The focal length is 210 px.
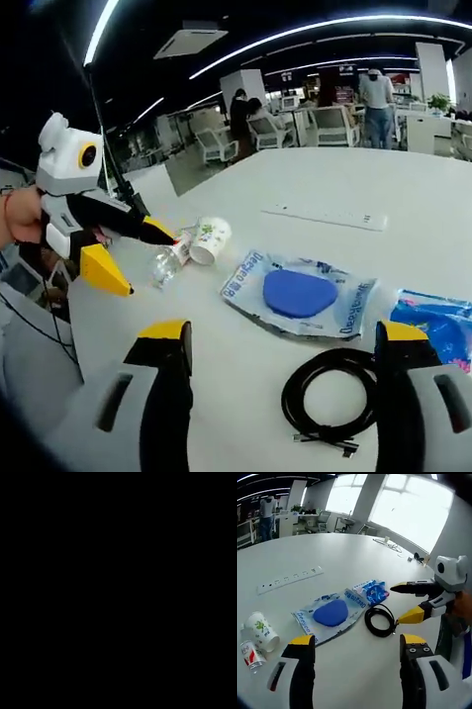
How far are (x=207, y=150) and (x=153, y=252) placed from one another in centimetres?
307.5

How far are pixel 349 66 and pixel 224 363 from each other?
3469 millimetres

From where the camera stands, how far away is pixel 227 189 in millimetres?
727

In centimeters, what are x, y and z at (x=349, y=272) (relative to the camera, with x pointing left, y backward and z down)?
(-16.6, -27.6, 5.7)

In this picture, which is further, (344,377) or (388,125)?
(388,125)

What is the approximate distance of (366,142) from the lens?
2114 millimetres

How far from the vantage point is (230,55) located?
3.478 m

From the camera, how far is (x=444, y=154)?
200.7 centimetres

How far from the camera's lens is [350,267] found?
28.3 centimetres

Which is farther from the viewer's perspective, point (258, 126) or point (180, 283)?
point (258, 126)

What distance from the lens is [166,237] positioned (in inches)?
9.37

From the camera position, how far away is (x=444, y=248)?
21.8cm

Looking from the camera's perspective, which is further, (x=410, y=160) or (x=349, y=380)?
(x=410, y=160)

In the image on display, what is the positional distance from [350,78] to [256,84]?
3.488 meters

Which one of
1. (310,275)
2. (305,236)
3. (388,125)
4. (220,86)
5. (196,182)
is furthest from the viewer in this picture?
(220,86)

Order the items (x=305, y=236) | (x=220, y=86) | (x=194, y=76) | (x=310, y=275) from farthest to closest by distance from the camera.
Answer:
(x=220, y=86) > (x=194, y=76) > (x=305, y=236) > (x=310, y=275)

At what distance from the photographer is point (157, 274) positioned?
378 mm

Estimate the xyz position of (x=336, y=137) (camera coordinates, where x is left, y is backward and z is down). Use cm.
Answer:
(-114.9, -206.7, -117.4)

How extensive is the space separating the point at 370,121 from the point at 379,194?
90.43 inches

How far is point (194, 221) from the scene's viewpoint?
0.591 metres

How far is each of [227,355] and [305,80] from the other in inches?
145.35

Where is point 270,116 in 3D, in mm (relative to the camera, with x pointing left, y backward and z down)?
(-393, -2406, -1559)

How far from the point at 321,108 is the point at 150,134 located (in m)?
4.569
